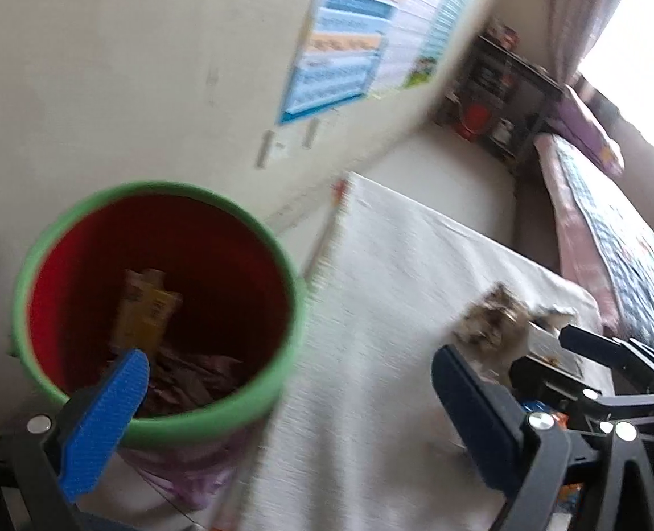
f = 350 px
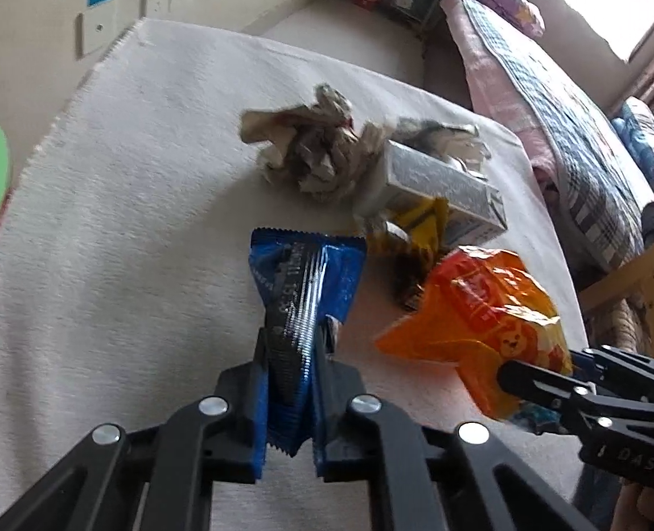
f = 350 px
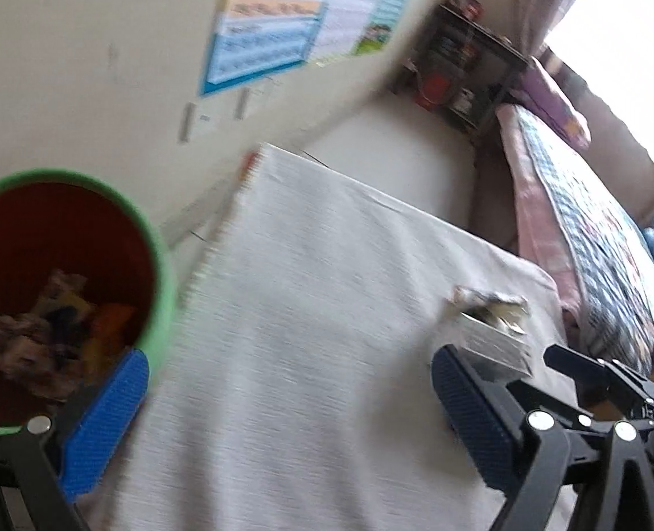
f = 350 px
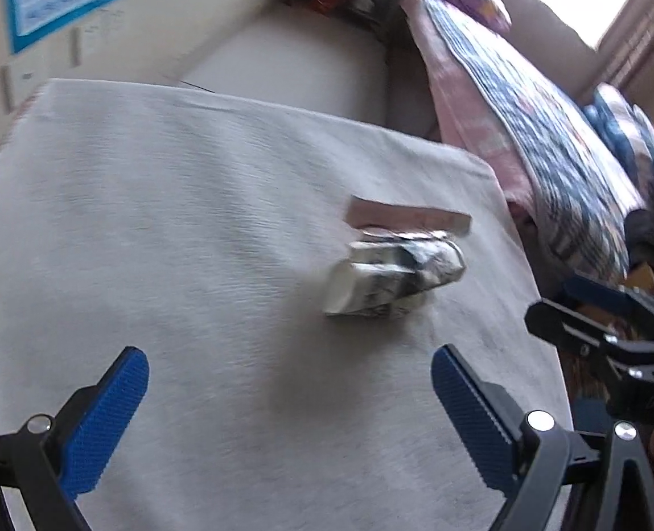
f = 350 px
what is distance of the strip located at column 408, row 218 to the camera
0.247 m
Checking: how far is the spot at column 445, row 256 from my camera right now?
0.222 m
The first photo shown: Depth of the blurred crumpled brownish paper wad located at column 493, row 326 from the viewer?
0.338 m
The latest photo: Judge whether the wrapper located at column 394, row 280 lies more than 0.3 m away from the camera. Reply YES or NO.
NO
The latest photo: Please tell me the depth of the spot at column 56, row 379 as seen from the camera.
0.135 m
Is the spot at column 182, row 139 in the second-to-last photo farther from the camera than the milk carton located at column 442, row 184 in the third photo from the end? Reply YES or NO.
YES
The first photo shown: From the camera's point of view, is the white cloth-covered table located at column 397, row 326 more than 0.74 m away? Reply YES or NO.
NO
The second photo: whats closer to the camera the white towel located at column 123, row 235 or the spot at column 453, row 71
The white towel located at column 123, row 235
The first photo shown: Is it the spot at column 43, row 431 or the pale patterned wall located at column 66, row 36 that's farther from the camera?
The pale patterned wall located at column 66, row 36
